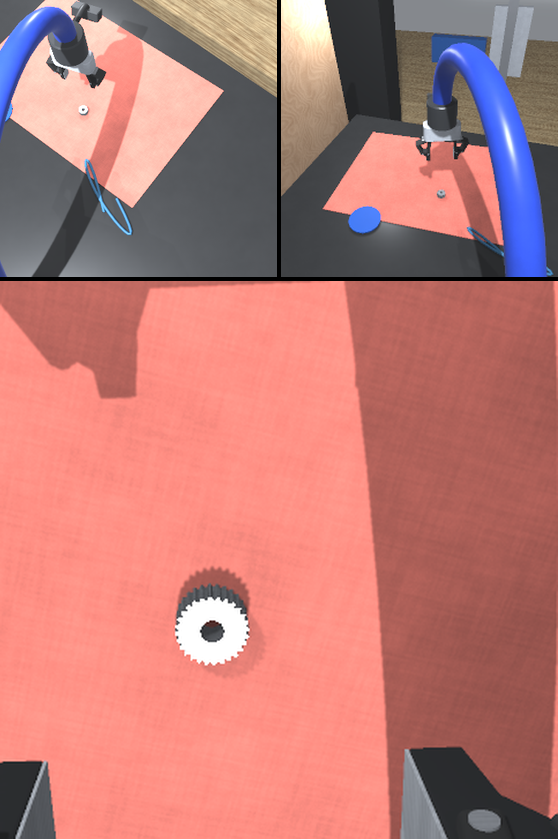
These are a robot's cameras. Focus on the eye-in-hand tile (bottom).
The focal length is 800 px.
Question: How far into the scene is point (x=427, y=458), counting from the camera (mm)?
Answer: Approximately 259 mm.

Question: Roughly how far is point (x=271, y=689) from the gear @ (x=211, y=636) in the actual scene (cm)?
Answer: I get 3.3 cm.

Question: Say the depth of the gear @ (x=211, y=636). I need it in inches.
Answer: Roughly 10.4 in from the viewpoint.

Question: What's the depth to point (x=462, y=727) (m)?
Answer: Its depth is about 0.293 m.

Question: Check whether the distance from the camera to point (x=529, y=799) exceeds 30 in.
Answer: No

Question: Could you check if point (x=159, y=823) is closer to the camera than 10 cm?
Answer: No

